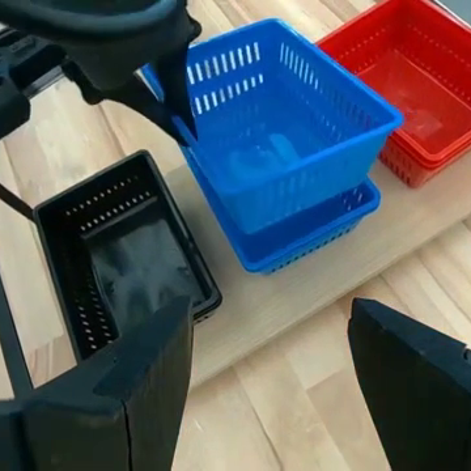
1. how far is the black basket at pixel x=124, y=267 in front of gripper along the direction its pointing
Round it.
I'd say 26 cm.
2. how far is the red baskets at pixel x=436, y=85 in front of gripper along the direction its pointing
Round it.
I'd say 34 cm.
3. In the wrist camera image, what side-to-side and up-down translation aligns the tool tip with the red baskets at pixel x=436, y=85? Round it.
Approximately 18 cm to the right and 5 cm up.
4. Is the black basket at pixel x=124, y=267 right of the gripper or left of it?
Left.
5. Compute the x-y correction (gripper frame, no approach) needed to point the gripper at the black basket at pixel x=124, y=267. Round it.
To line the gripper up with the black basket at pixel x=124, y=267 in its own frame, it should move 11 cm to the left and 11 cm down.
